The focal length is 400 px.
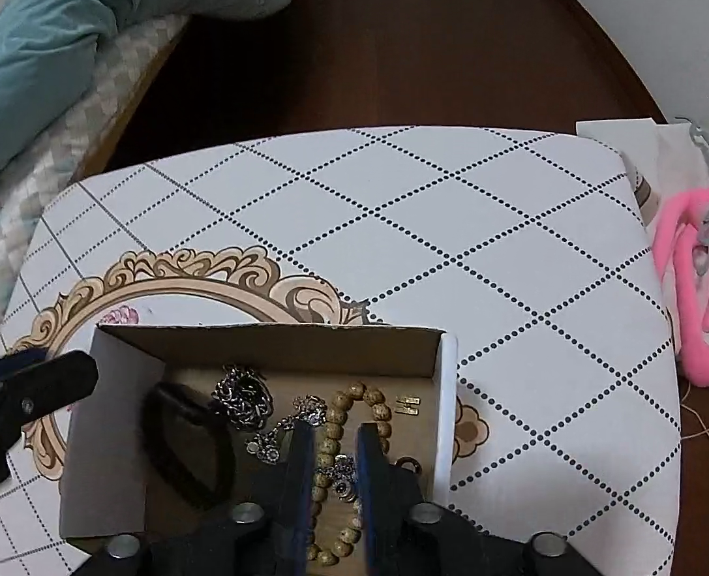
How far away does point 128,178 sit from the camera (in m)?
0.328

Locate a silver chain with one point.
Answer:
(242, 394)

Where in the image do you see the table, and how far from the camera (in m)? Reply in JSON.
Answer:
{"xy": [533, 280], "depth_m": 0.223}

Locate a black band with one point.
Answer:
[181, 450]

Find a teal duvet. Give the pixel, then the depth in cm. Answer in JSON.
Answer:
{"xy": [44, 52], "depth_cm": 32.2}

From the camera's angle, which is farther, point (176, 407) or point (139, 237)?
point (139, 237)

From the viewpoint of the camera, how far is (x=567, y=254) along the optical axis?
0.743ft

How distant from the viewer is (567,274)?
8.69 inches

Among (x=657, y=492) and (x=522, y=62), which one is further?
(x=522, y=62)

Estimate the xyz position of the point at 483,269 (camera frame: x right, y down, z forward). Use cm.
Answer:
(7.7, -1.2, 23.2)

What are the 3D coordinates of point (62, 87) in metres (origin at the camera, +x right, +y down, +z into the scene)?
(-0.379, -0.284, 0.382)

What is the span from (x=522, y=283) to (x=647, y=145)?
54.8 cm

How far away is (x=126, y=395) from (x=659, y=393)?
309 mm

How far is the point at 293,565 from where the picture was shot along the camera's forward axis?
0.197 ft

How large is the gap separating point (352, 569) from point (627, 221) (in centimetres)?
27.6

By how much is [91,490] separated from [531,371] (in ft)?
0.804

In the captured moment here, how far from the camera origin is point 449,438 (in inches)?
5.12

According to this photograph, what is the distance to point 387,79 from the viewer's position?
3.228 feet

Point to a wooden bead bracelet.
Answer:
(332,443)

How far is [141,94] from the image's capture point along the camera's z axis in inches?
22.36

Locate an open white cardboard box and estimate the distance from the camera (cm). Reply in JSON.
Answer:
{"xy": [447, 404], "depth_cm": 13.5}

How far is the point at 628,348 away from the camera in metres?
0.195

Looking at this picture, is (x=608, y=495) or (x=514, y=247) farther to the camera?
(x=514, y=247)
